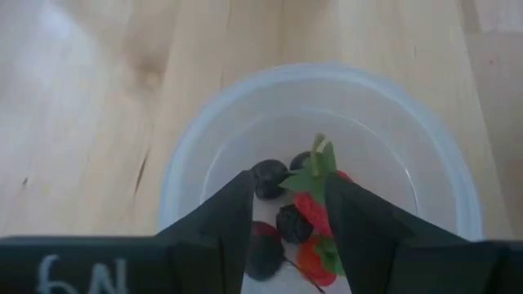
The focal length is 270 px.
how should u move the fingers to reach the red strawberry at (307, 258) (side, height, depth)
Right by 0.014 m, then down by 0.047 m, then forward by 0.013 m.
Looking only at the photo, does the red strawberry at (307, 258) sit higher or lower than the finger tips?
Lower.
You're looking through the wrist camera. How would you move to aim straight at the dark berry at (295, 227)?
Right by 0.007 m, then down by 0.030 m.
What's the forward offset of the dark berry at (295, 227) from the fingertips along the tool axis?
0.016 m.
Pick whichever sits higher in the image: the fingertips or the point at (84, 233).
The fingertips.
